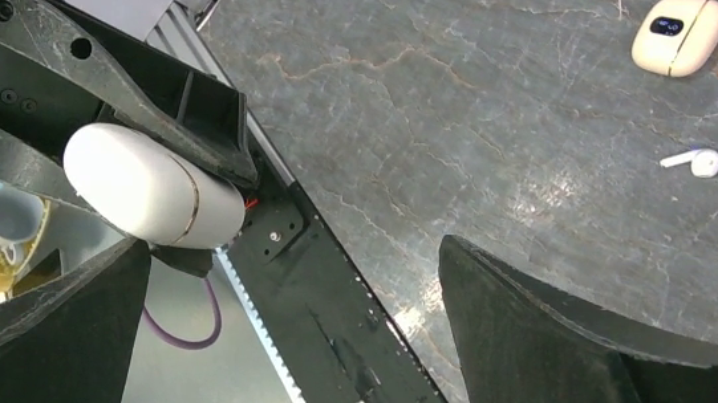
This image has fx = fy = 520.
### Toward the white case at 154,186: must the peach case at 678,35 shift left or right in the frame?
Left.

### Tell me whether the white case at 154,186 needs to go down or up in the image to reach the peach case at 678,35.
Up.

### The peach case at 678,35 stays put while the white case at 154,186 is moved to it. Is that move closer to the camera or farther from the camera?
Farther.

